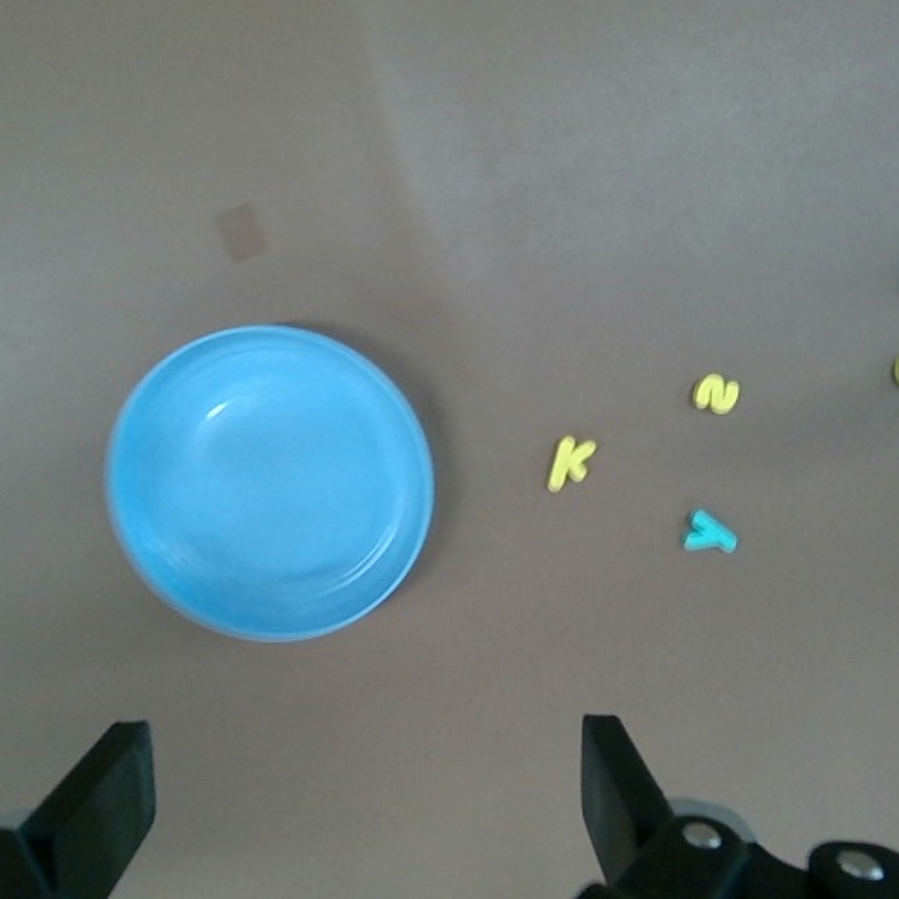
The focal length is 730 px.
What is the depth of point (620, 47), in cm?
40.4
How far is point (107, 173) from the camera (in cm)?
42.3
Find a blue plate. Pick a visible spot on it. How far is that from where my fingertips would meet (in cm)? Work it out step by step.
Where the fingertips would meet: pixel (370, 732), depth ≈ 16.4 cm
Blue plate: pixel (270, 486), depth ≈ 46.2 cm
Forward = object depth − fingertip depth = 46.2 − 16.4 = 29.8 cm
Right of the fingertips ≈ -8.2 cm
Down from the fingertips ≈ -4.4 cm
Distance = √(forward² + right² + down²) = √(29.8² + (-8.2)² + (-4.4)²) = 31.2 cm
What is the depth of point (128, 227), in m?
0.43
